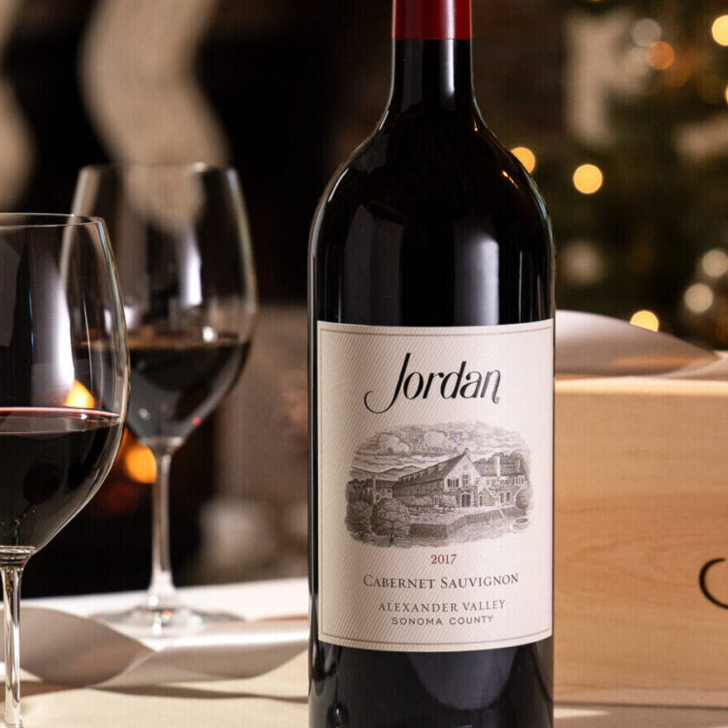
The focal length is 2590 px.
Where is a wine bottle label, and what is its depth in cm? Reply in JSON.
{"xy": [435, 485], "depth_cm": 99.0}
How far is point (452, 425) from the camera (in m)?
0.99
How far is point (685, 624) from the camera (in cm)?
114.9
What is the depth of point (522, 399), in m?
1.00
